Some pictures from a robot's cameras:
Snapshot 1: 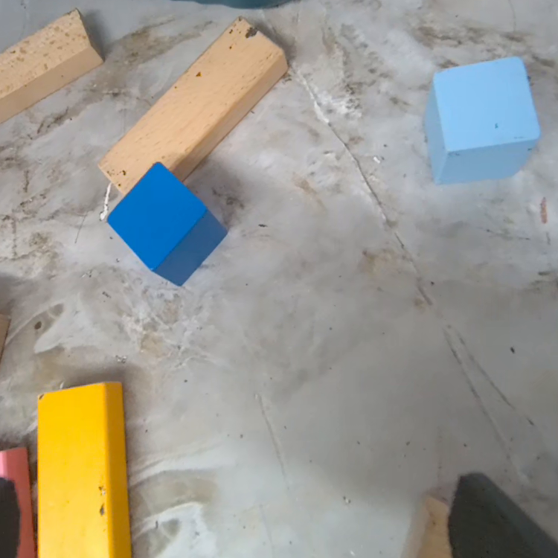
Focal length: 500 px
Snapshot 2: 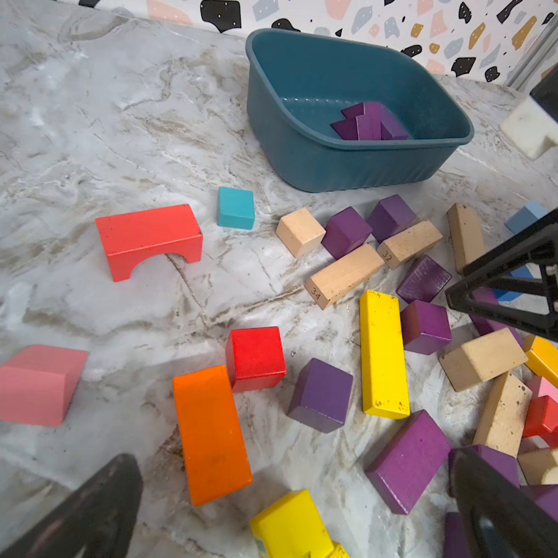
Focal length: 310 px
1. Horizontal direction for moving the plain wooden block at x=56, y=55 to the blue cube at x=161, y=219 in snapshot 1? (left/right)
Right
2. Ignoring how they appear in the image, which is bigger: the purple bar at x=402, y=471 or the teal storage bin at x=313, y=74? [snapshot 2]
The teal storage bin
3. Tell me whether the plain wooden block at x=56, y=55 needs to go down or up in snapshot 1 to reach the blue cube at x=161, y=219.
Down
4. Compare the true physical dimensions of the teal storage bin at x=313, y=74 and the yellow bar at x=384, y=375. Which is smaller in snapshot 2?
The yellow bar
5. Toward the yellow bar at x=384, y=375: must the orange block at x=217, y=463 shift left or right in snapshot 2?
Right
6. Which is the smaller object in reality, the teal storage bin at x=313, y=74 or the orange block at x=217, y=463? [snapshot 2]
The orange block
